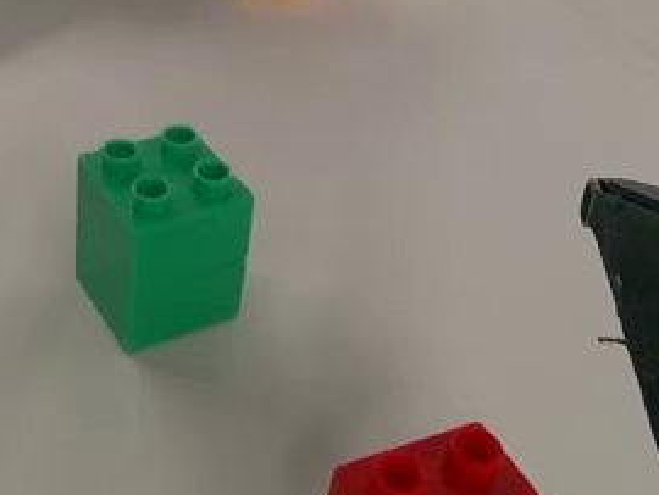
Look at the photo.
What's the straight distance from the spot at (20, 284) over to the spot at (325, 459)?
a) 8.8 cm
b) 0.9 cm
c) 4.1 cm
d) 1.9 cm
a
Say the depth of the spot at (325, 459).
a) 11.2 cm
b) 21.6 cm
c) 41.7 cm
b
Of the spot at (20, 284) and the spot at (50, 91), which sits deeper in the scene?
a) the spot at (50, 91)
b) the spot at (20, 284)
a
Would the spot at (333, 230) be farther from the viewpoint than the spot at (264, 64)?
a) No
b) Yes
a
